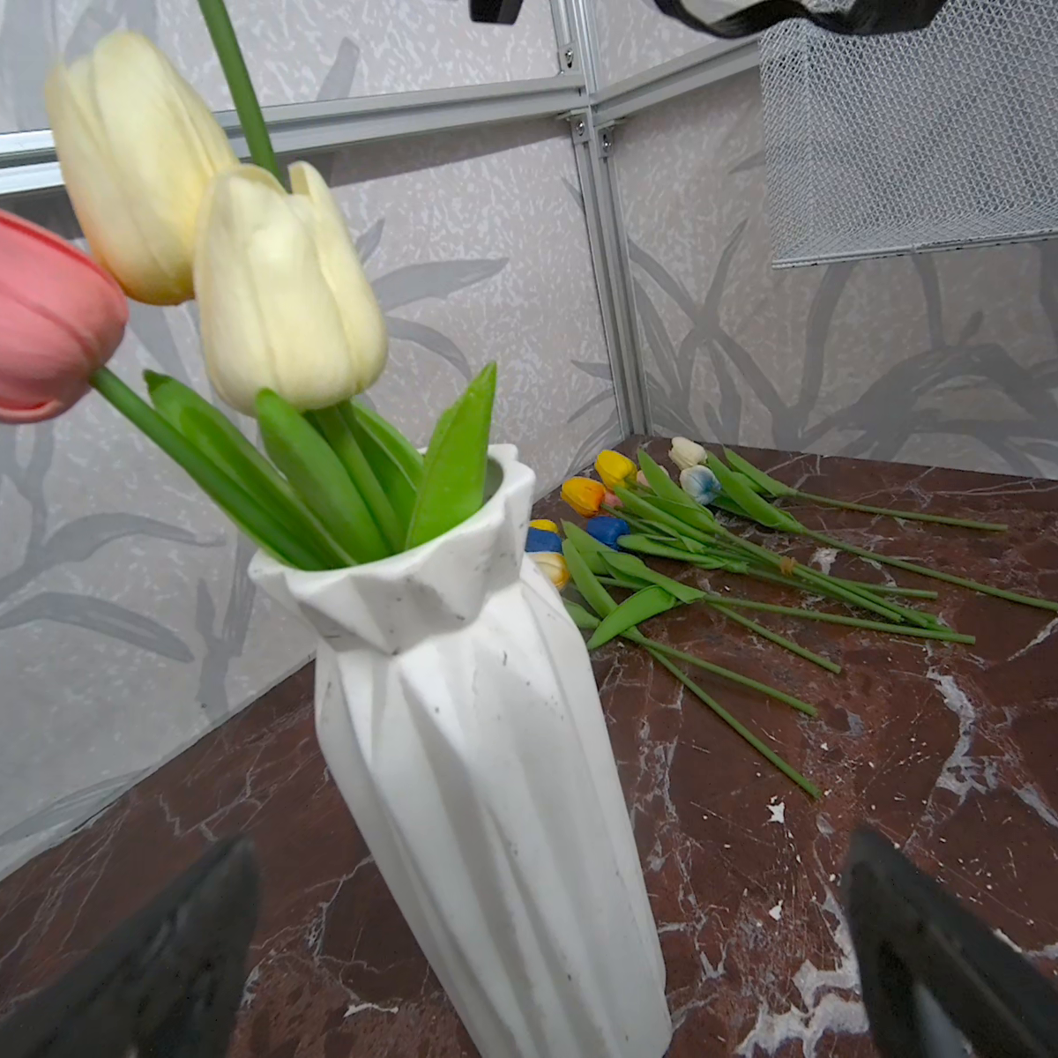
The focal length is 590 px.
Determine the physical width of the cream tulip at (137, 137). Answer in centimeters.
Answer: roughly 3.1 cm
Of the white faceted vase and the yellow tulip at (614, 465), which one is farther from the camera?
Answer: the yellow tulip
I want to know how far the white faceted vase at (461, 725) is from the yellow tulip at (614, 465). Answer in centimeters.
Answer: roughly 48.0 cm
